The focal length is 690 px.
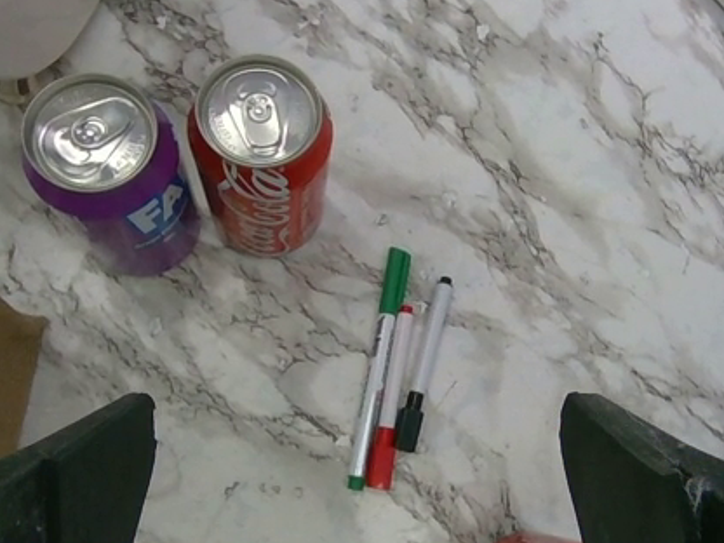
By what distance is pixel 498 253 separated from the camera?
1.375 ft

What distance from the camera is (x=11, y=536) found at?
90mm

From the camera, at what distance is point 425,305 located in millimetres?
405

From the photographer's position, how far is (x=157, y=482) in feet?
1.19

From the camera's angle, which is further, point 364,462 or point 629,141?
point 629,141

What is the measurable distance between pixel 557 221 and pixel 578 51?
0.12m

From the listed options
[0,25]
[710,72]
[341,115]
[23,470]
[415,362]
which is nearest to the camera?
[23,470]

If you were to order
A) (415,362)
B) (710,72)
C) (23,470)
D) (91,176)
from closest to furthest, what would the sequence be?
(23,470) → (91,176) → (415,362) → (710,72)

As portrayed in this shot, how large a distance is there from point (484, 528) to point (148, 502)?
184mm

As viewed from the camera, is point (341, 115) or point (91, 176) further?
point (341, 115)

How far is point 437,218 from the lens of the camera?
42.1 cm

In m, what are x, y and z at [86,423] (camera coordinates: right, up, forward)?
(-0.049, -0.027, 0.123)

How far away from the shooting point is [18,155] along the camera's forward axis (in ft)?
1.33

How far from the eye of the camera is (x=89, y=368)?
375mm

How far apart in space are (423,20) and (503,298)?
0.19 m

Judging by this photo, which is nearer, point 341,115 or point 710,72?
point 341,115

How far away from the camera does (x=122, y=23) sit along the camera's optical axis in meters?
0.43

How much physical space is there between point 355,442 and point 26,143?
0.704 ft

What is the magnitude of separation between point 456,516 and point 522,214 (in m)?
0.19

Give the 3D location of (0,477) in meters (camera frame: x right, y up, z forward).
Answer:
(-0.051, -0.029, 0.095)

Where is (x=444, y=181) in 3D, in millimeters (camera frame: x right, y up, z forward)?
(52, 55, 429)

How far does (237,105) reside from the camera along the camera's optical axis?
0.30 m

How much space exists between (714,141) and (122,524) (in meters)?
0.46
